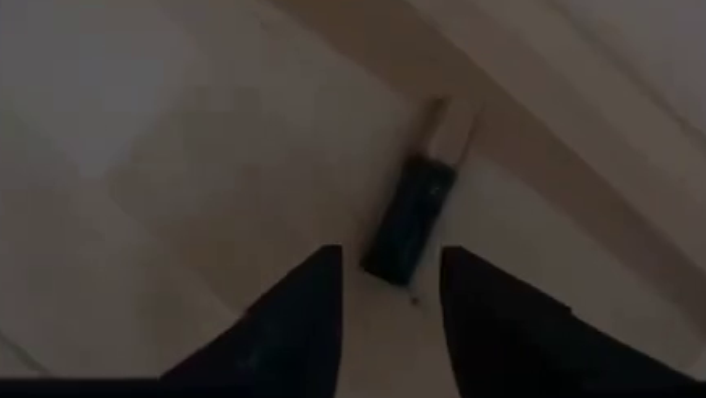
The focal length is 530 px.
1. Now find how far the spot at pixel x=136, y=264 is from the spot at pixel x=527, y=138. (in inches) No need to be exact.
Roughly 4in in a straight line.
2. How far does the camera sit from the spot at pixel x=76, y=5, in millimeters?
I'd estimate 138mm.
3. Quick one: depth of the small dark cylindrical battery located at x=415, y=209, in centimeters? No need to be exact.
Looks like 13cm.
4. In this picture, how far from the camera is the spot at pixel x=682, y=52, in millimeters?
It's about 141mm away.
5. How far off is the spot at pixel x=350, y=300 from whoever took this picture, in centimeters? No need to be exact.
14cm, roughly.
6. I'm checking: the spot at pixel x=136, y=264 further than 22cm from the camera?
nope
